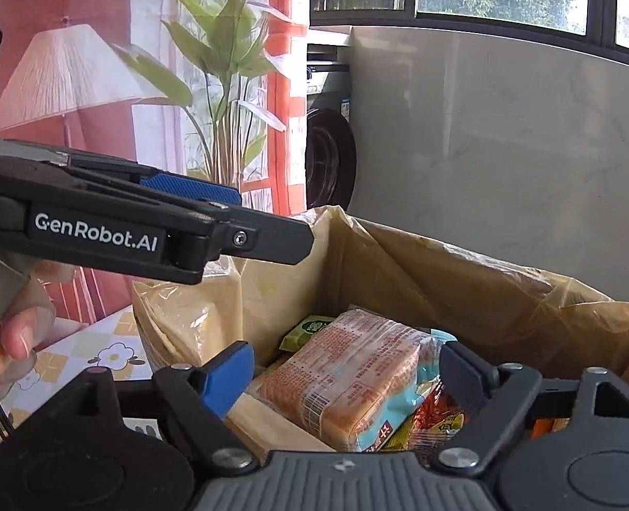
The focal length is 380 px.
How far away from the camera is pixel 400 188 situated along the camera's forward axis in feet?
4.725

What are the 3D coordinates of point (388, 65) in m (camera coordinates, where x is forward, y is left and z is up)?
(1.272, -0.261, 0.692)

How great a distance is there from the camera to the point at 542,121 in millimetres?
1043

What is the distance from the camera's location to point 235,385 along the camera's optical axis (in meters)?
0.109

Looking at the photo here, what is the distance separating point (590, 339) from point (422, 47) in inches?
49.47

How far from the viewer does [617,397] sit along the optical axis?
2.48 inches

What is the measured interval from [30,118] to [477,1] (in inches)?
55.59

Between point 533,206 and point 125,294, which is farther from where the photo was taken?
point 533,206

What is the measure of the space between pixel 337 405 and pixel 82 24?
1.757 ft

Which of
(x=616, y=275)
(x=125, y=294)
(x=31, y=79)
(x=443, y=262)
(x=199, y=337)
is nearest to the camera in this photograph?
(x=199, y=337)

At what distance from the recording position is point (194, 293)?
0.232 m

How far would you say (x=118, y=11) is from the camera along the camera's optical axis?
40.8 cm

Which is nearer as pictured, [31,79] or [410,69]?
[31,79]

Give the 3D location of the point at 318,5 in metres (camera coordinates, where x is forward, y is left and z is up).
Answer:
(1.466, 0.000, 1.112)

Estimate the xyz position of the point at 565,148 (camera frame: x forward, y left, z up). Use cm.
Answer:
(103.3, -81.0, 35.2)

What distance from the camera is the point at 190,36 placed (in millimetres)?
517

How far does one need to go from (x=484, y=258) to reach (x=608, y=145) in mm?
1110

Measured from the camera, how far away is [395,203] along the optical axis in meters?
1.476

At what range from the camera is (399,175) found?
4.658 feet

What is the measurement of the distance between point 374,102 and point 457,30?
16.52 inches

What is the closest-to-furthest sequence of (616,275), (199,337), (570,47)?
(199,337) → (570,47) → (616,275)

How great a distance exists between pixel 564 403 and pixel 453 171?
52.70 inches
